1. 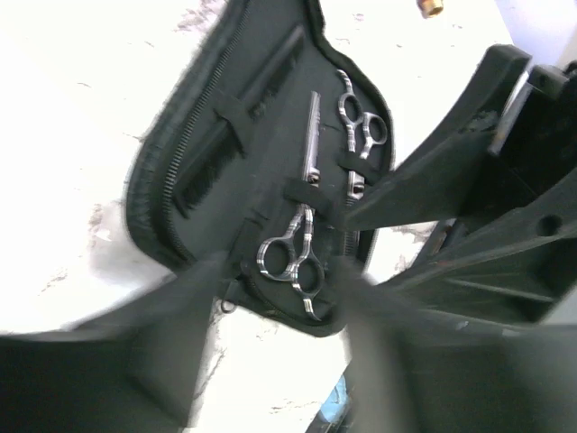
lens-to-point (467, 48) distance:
17.9 in.
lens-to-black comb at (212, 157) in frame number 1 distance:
6.9 in.
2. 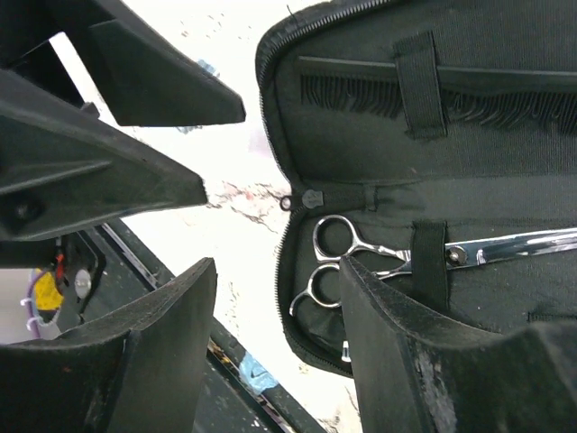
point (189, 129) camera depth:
11.6 in.
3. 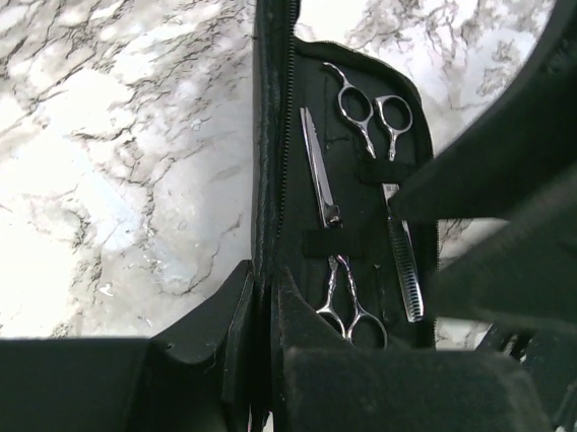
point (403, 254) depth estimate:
9.3 in.
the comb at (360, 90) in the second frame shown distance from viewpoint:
6.5 in.
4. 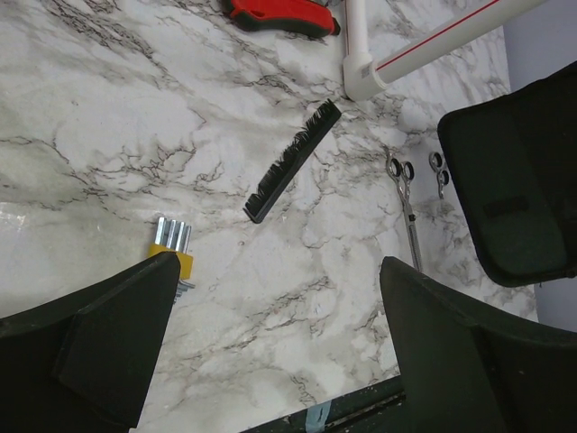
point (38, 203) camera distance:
8.4 in.
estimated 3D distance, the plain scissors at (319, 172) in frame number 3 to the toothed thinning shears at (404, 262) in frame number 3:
2.9 in.
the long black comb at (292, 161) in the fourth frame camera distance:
13.4 in.
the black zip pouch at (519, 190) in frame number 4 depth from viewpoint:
14.9 in.
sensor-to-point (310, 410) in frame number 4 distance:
13.3 in.
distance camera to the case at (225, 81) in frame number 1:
6.8 in.
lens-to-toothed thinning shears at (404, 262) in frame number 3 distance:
9.3 in.
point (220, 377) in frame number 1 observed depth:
7.9 in.
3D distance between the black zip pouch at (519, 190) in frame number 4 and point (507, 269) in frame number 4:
3.4 in.
